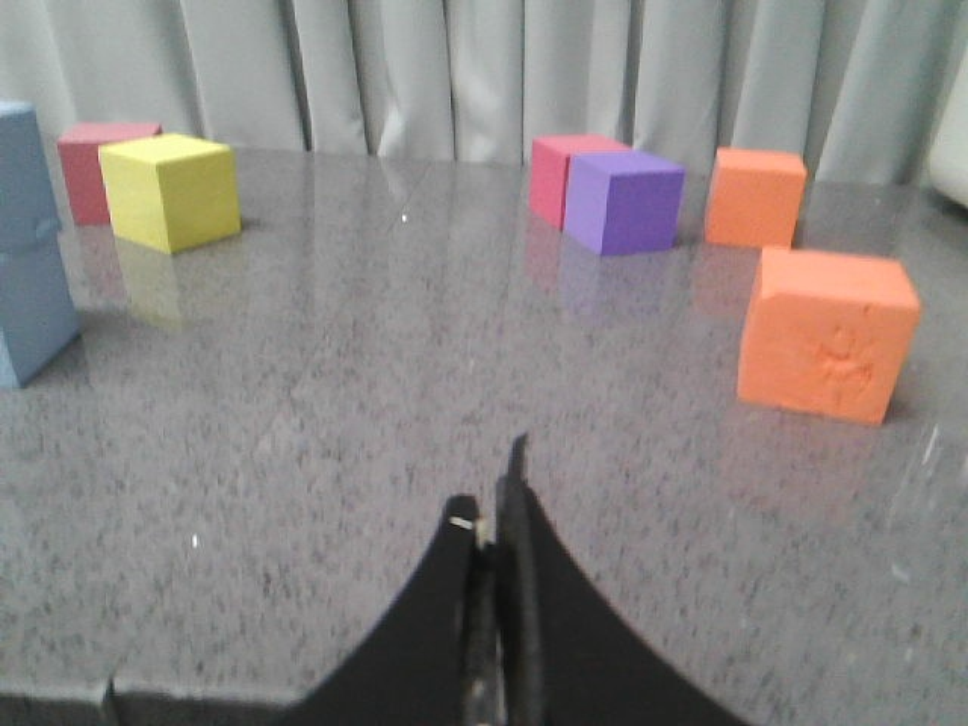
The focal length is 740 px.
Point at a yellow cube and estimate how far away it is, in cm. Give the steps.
Location: (170, 182)
Edges: (109, 204), (234, 182)
Size in the image = sqrt((234 - 109)**2 + (204 - 182)**2) = 127 px
True size ~ 8.2 cm
Depth = focal length * true size / size in the image = 740 * 8.2 / 127 = 47.8 cm
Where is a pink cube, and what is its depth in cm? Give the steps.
Location: (552, 152)
Edges: (530, 204), (588, 135)
Size in the image = sqrt((588 - 530)**2 + (204 - 135)**2) = 90 px
True size ~ 7.1 cm
Depth = focal length * true size / size in the image = 740 * 7.1 / 90 = 58.4 cm
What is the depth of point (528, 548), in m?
0.093
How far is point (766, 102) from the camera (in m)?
0.714
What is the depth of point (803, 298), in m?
0.320
